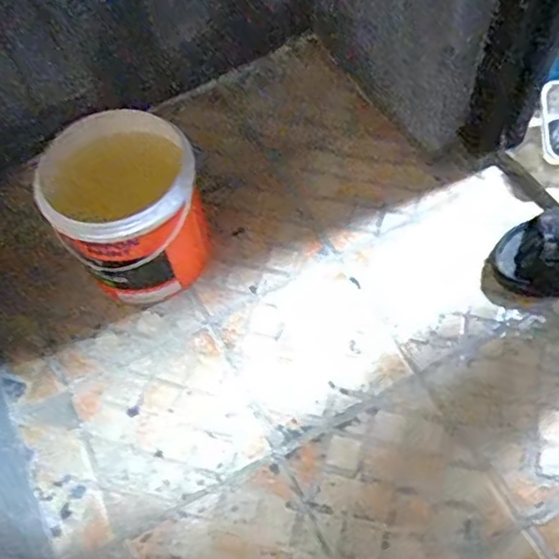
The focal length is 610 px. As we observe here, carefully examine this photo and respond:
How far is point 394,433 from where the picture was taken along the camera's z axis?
2.395 ft

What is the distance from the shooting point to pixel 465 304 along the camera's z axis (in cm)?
80.6

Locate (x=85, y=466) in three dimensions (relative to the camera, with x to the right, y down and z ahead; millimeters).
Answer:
(-230, 223, 729)

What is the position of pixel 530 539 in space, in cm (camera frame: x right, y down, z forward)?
(27.0, 28.0, 66.1)

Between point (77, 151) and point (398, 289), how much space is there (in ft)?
1.502

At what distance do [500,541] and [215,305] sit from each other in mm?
440

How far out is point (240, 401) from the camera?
2.494 feet

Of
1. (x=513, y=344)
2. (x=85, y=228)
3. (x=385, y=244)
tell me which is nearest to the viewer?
(x=85, y=228)

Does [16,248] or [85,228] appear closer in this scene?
[85,228]

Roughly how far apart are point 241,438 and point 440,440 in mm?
236

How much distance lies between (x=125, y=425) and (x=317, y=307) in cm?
28.7

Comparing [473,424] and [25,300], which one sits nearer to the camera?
[473,424]

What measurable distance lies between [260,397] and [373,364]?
149 millimetres

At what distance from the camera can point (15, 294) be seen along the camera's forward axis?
830 mm

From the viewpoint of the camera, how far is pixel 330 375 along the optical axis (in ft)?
2.533

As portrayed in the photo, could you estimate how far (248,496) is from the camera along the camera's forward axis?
0.703 meters

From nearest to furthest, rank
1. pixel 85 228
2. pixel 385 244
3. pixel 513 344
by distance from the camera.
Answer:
pixel 85 228 < pixel 513 344 < pixel 385 244

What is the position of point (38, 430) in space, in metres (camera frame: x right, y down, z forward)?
(-0.300, 0.188, 0.761)

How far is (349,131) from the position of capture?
37.30 inches

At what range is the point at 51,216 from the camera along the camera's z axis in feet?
2.167

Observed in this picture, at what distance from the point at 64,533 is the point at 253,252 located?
43.0 centimetres

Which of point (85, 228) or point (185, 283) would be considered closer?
point (85, 228)

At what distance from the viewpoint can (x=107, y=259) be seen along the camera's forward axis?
0.735 meters
